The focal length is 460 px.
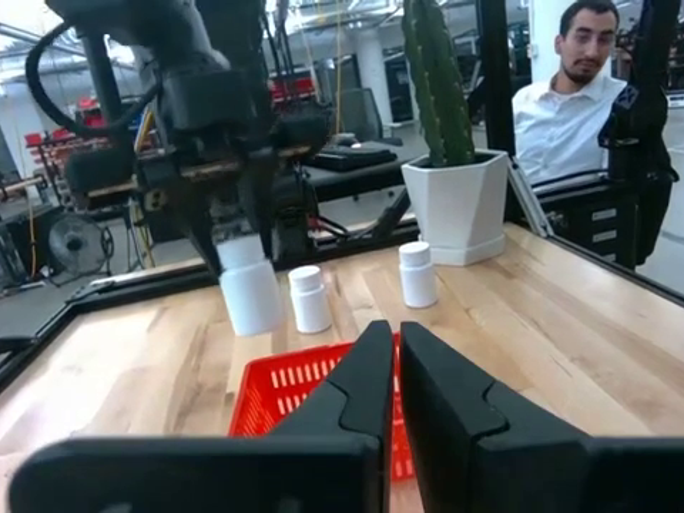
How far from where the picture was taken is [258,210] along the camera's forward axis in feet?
1.085

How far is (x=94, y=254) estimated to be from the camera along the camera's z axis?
11.319 ft

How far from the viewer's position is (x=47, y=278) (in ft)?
11.261

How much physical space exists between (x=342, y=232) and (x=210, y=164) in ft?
1.589

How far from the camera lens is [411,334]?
0.316ft

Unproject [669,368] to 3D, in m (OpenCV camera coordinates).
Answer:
(0.262, 0.090, 0.359)

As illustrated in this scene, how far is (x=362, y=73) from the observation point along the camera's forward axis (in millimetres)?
3523

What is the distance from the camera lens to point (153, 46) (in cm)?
29.0

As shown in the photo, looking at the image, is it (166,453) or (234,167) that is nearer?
(166,453)

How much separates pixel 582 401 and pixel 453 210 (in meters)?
0.313

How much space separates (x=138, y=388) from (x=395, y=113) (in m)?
3.450

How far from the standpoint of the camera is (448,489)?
68 mm

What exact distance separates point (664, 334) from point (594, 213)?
0.427 metres

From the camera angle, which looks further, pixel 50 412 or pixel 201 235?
pixel 50 412

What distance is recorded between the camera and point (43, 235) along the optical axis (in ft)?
11.107

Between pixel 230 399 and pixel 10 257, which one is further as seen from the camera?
pixel 10 257

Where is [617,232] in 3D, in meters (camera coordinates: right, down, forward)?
(0.482, -0.041, 0.791)
